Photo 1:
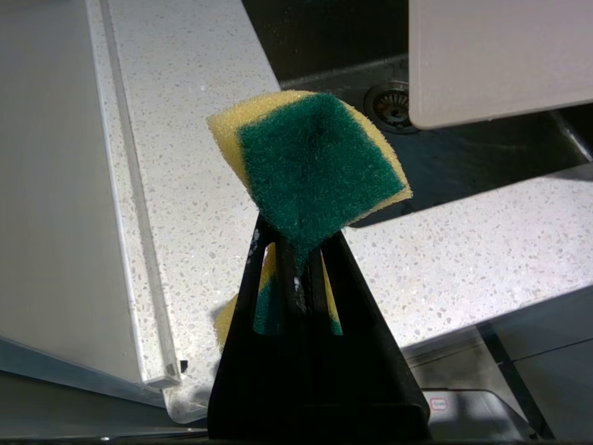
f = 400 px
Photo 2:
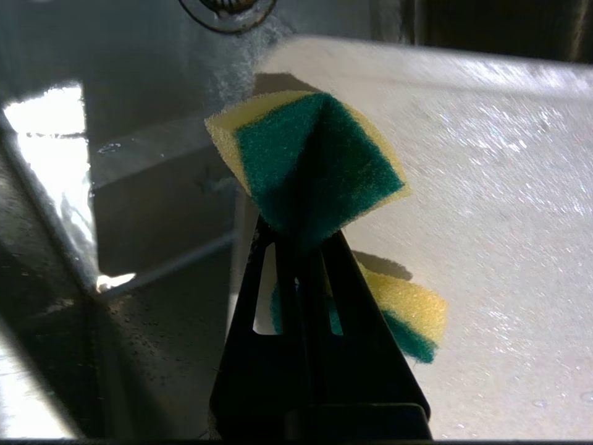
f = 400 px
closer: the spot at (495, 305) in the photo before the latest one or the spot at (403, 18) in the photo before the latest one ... The spot at (495, 305) in the photo before the latest one
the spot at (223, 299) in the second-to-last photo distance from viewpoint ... 0.274 m
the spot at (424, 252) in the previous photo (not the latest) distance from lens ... 0.292 m
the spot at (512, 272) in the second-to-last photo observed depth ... 0.290 m
